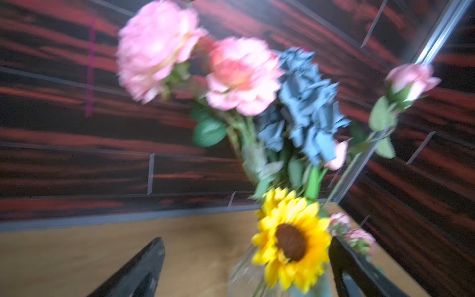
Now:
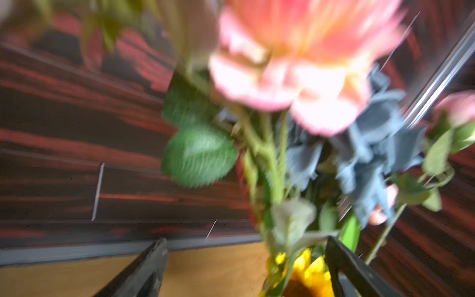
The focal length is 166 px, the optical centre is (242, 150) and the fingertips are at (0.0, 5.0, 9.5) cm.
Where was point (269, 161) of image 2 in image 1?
[241, 131]
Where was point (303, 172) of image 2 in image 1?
[272, 137]
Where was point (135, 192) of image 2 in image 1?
[174, 172]
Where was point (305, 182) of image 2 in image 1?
[277, 144]
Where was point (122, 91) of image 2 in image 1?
[160, 104]
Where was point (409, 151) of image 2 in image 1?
[332, 117]
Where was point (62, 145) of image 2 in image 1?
[128, 143]
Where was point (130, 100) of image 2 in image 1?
[165, 108]
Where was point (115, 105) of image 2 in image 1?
[157, 113]
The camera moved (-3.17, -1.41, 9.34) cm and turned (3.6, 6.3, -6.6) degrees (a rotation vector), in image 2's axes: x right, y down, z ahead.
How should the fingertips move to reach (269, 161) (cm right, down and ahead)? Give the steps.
Match in image 1: (241, 131)
Lens distortion: small
Corrected for the turn = (241, 131) rotated by (-3.6, -6.3, 6.6) degrees = (224, 140)
Parallax in x = 224 - 269 = -45 px
Pixels from centre = 224 - 242 = -18 px
Depth = (focal length · move right - pixels from centre · move ahead) / parallax = (166 · (-3.17) - (-18) · 9.34) / (-45) = (-526.22 - (-168.12)) / (-45) = -358.1 / (-45) = 8.0 cm
Right of the camera = (x - centre x) · depth / focal length = (269 - 242) · 8.0 / 166 = 1.3 cm
Down from the camera = (y - centre y) · depth / focal length = (161 - 150) · 8.0 / 166 = 0.5 cm
Offset = (right, down, depth) - fingertips = (1.3, 0.5, 8.0) - (0.0, 5.0, 9.5) = (1.3, -4.5, -1.5) cm
Between the fingers? no
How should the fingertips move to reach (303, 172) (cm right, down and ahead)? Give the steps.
Match in image 1: (272, 137)
Lens distortion: small
Corrected for the turn = (272, 137) rotated by (-3.6, -6.3, 6.6) degrees = (254, 150)
Parallax in x = 254 - 303 = -49 px
Pixels from centre = 254 - 242 = 12 px
Depth = (focal length · move right - pixels from centre · move ahead) / parallax = (166 · (-3.17) - 12 · 9.34) / (-49) = (-526.22 - 112.08) / (-49) = -638.3 / (-49) = 13.0 cm
Right of the camera = (x - centre x) · depth / focal length = (303 - 242) · 13.0 / 166 = 4.8 cm
Down from the camera = (y - centre y) · depth / focal length = (172 - 150) · 13.0 / 166 = 1.7 cm
Offset = (right, down, depth) - fingertips = (4.8, 1.7, 13.0) - (0.0, 5.0, 9.5) = (4.8, -3.3, 3.5) cm
Between the fingers? no
